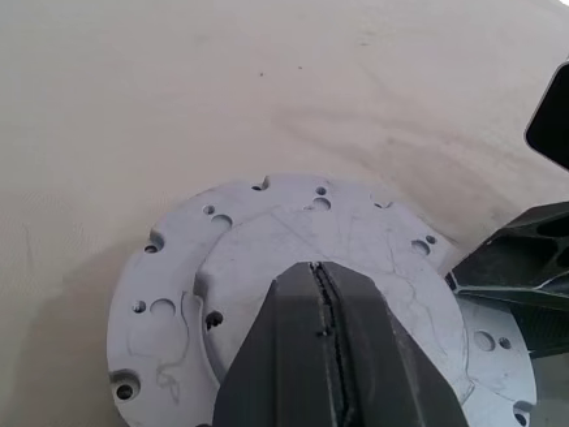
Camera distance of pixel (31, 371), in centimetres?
11.8 cm
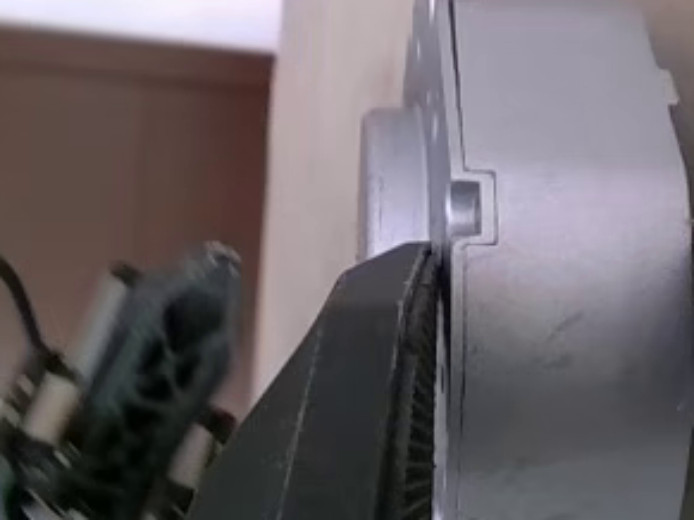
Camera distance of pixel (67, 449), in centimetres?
23.7 cm
